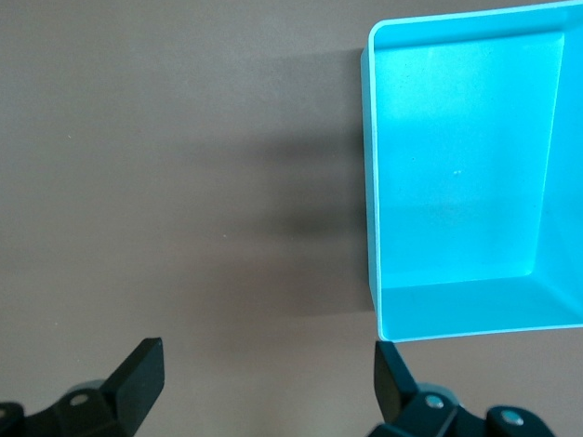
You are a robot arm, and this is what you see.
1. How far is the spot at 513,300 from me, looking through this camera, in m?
0.43
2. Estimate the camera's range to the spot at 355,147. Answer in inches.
17
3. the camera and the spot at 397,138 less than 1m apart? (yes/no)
Yes.
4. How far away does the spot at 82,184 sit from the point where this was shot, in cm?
44
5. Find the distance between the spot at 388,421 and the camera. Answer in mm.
127
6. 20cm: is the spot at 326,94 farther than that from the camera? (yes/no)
Yes.
